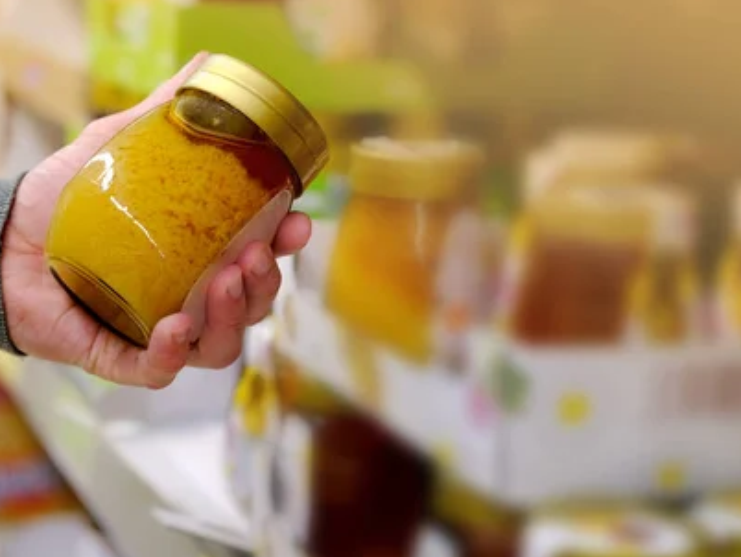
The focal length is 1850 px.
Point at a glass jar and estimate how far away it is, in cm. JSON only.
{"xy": [183, 196], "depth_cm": 70.7}
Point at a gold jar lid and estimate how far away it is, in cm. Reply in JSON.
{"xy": [266, 111], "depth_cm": 71.3}
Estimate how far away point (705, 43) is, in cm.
60.4
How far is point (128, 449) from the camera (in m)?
1.007
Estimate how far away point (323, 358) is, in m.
0.816
